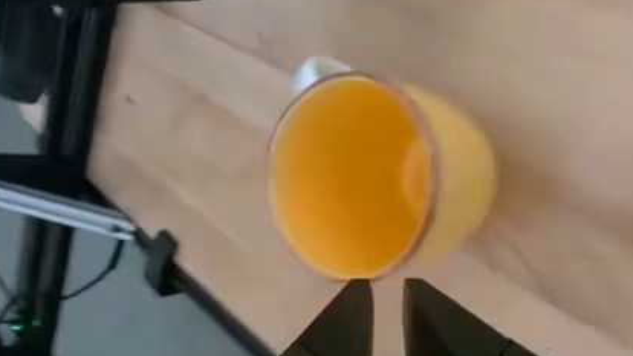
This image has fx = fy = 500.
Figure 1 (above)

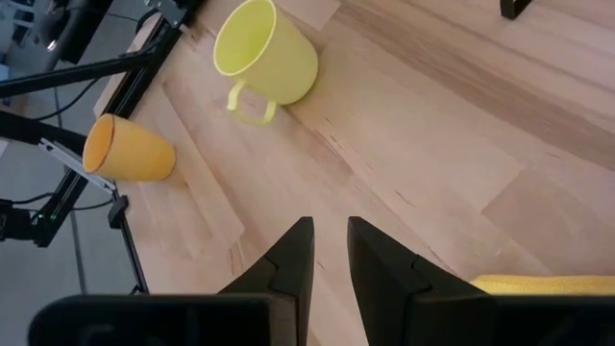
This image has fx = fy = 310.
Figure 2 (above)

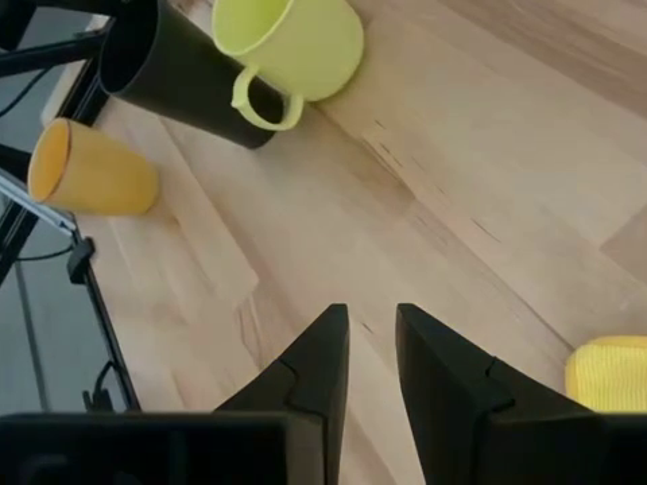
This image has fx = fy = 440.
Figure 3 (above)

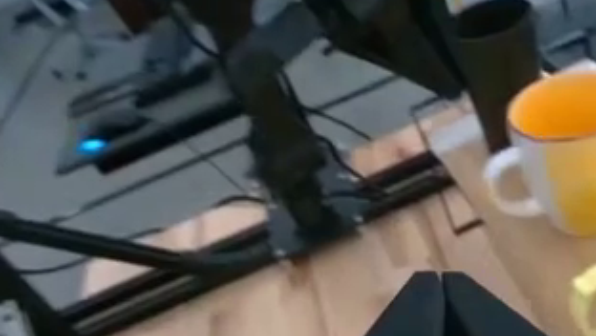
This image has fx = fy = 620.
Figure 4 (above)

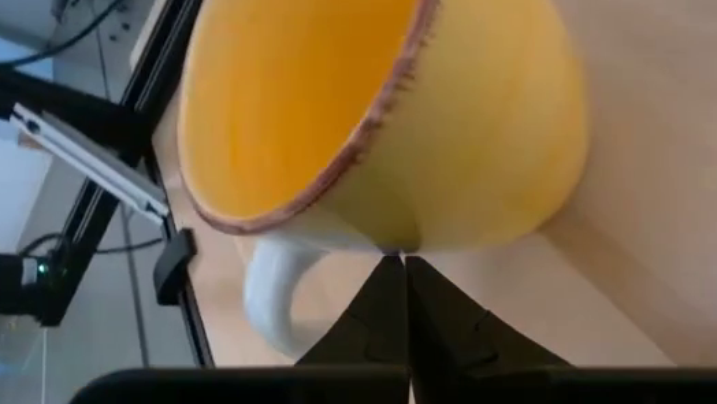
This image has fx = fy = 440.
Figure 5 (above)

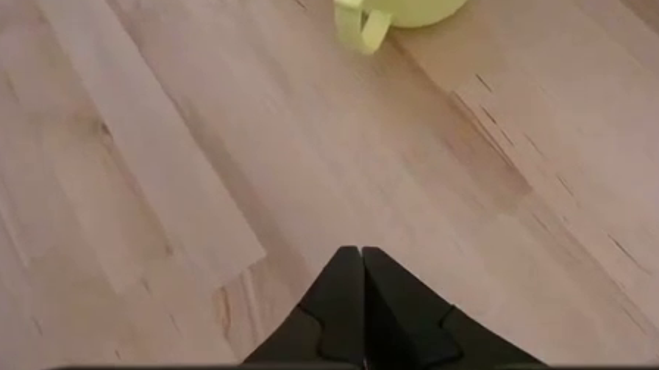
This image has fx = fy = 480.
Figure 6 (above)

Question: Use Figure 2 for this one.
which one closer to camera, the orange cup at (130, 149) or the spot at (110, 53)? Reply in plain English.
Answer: Of the orange cup at (130, 149) and the spot at (110, 53), the camera is closer to the orange cup at (130, 149).

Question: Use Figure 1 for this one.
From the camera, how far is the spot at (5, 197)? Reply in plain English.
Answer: The distance between the lens and the spot at (5, 197) is 19.2 inches.

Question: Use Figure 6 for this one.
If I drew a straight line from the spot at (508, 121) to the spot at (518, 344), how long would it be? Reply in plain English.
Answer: The segment joining the spot at (508, 121) and the spot at (518, 344) has a length of 4.8 inches.

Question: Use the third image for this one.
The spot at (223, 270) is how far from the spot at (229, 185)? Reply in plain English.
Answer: Measured point to point, the spot at (229, 185) and the spot at (223, 270) are 3.2 inches apart.

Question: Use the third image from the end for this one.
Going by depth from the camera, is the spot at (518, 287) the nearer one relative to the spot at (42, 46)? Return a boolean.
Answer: True

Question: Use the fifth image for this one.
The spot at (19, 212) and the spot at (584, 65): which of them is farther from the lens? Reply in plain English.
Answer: As for the spot at (19, 212) and the spot at (584, 65), the farther away is the spot at (19, 212).

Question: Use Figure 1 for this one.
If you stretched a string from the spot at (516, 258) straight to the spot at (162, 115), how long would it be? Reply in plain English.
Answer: Measured point to point, the spot at (516, 258) and the spot at (162, 115) are 13.3 inches apart.

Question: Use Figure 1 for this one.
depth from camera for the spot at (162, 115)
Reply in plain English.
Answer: The scene depth at the spot at (162, 115) is 18.3 inches.

